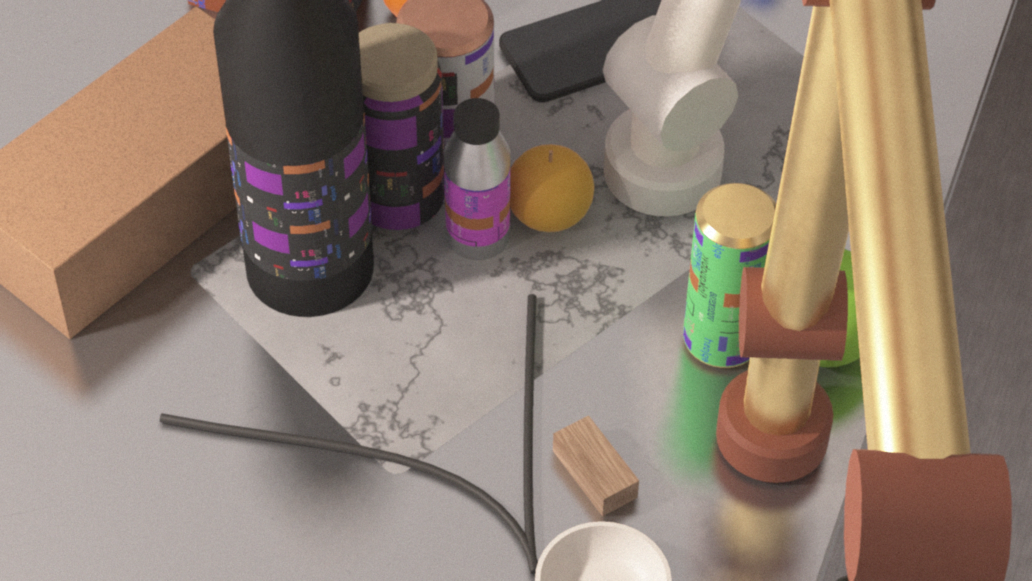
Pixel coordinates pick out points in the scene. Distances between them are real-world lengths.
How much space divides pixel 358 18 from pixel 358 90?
1.027 feet

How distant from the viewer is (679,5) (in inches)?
59.37

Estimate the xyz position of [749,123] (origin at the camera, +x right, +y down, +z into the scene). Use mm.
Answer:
(168, -121, 1678)

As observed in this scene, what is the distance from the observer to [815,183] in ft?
4.068

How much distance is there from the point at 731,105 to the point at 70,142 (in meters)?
0.446

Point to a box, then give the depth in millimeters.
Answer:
(116, 178), 1544 millimeters

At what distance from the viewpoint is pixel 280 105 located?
1.401m

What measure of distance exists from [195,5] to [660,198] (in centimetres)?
39.8

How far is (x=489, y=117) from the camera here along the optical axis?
1513 millimetres

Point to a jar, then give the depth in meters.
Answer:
(402, 124), 1.523 meters

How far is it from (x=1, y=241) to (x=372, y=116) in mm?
258

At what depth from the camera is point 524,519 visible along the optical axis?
4.808 feet

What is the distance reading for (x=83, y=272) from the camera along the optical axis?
1524 millimetres

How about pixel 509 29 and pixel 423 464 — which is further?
pixel 509 29

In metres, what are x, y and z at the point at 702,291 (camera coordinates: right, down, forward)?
(0.120, 0.001, 1.488)

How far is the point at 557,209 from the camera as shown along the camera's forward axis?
1577mm

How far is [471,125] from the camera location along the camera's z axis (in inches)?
59.39

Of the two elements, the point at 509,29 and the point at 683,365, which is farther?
the point at 509,29

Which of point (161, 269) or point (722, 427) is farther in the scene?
point (161, 269)
